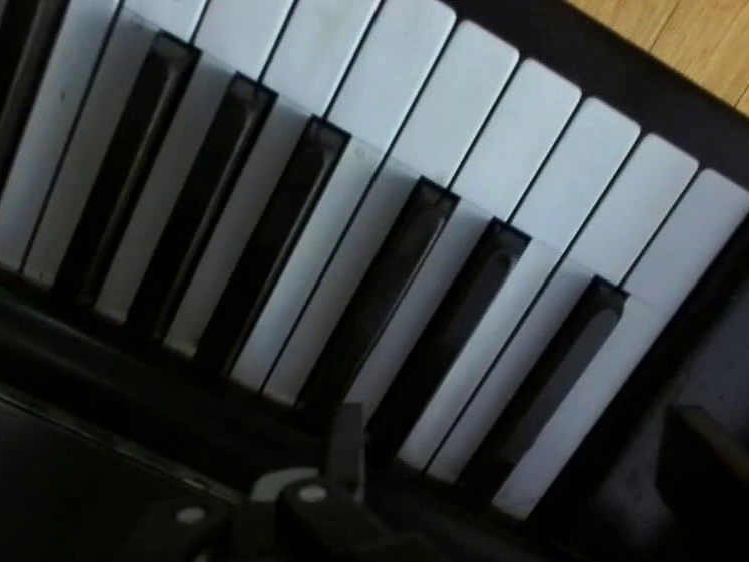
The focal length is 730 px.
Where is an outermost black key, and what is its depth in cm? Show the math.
Position in the image: (566, 366)
Edge pixels: (473, 493), (614, 286)
Apparent span = √((614 - 473)² + (493 - 286)²) = 250 px
Actual span ≈ 9.5 cm
Distance from the camera = focal length × actual span / apparent span = 730 × 9.5 / 250 = 27.7 cm
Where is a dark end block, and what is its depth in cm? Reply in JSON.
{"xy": [731, 372], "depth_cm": 26.4}
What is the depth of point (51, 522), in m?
0.196
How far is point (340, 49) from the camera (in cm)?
23.7
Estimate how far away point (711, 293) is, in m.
0.259
